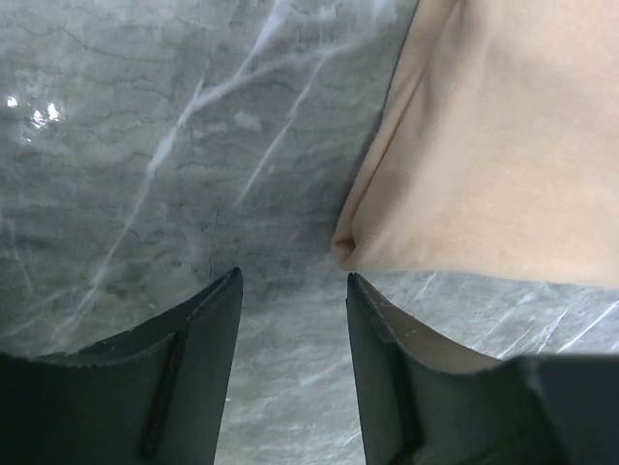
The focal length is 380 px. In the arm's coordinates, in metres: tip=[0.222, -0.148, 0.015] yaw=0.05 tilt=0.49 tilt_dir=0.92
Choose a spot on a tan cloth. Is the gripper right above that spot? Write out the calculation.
Tan cloth: pixel (488, 176)
Where the gripper would land: (286, 267)
Offset right in the picture ≈ 0.085 m
Offset up in the picture ≈ 0.033 m
Picture right, in the arm's axes = (cos(yaw), sin(yaw)) = (cos(0.05), sin(0.05)) = (0.999, 0.050)
Picture up, in the arm's axes = (-sin(yaw), cos(yaw)) = (-0.050, 0.999)
Move = offset right × picture right + offset up × picture up = 0.085 × (0.999, 0.050) + 0.033 × (-0.050, 0.999) = (0.083, 0.037) m
Target = tip + move = (0.222, -0.148) + (0.083, 0.037) = (0.305, -0.111) m
Distance to move = √(0.083² + 0.037²) = 0.091 m
Lined up (within 0.02 m)? 0.091 ≥ 0.02, so no
